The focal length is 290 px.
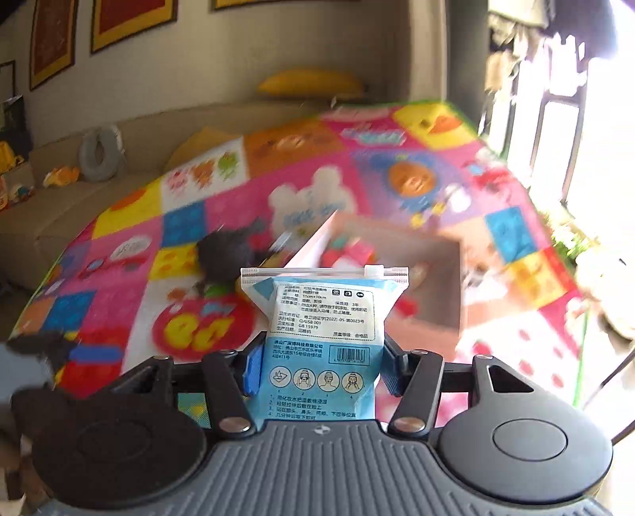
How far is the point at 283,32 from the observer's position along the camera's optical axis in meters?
1.013

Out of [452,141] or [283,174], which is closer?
[283,174]

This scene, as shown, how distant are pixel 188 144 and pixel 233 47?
0.597 metres

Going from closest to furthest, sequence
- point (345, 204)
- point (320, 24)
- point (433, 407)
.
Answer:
1. point (433, 407)
2. point (345, 204)
3. point (320, 24)

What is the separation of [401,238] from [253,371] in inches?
13.99

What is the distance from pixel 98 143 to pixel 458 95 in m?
1.660

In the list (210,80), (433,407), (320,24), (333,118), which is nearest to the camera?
(433,407)

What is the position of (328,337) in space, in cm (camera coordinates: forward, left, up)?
(11.7, -0.3, -2.8)

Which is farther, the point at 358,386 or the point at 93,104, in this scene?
the point at 93,104

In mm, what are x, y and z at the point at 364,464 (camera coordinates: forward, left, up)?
(45, -8, -36)

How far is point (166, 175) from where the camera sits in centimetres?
56.2

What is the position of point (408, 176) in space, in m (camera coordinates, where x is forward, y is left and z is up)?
(0.496, -0.154, 0.164)

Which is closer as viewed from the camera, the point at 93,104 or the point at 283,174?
the point at 283,174

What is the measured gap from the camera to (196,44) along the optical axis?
41.29 inches

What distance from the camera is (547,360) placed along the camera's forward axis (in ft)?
0.965

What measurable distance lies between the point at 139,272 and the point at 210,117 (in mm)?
930

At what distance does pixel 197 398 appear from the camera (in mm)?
253

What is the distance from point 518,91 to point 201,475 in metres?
3.827

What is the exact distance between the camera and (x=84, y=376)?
24.4 cm

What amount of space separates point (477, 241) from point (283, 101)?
0.936 meters

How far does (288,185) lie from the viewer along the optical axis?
0.517m

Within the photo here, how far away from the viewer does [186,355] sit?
295 millimetres

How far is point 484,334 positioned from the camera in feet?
1.084
